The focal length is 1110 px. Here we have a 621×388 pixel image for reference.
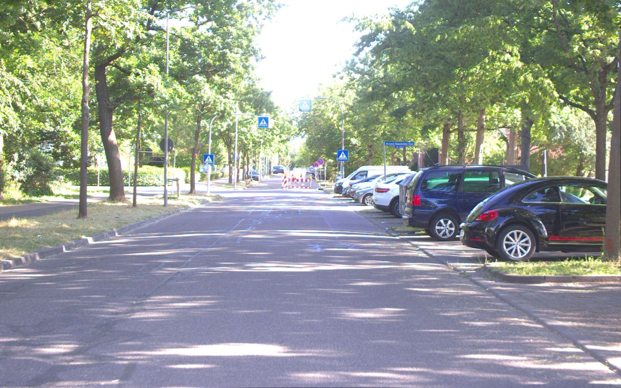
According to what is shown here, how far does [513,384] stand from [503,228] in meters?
11.1

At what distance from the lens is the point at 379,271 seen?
17.4m

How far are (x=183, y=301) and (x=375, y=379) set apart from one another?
5284mm

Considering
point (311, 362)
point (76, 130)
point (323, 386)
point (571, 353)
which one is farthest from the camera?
point (76, 130)

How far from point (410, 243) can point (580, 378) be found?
1700cm

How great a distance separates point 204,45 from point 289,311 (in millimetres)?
37794

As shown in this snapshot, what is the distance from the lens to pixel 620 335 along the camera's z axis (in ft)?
34.7

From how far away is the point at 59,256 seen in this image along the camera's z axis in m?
21.9

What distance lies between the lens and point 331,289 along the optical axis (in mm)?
14513

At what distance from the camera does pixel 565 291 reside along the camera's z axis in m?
14.7

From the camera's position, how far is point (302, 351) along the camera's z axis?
9.50 m

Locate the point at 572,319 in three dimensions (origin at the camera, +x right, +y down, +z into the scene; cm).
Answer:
(276, 135, 1161)

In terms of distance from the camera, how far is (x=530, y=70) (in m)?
29.7

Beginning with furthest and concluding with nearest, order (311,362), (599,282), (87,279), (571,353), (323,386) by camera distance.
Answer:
1. (87,279)
2. (599,282)
3. (571,353)
4. (311,362)
5. (323,386)

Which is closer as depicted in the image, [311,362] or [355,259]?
[311,362]

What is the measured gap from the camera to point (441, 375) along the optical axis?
27.5ft

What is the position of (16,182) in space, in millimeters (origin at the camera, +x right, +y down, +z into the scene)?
(-12892, -312, 48950)

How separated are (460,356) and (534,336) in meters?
1.37

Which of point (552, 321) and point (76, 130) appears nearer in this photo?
point (552, 321)

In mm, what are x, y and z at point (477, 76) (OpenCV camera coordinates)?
(5029, -3369, 32992)

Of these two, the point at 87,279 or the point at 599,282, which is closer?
the point at 599,282

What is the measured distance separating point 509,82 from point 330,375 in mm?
21682

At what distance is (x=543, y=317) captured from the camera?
38.6 ft
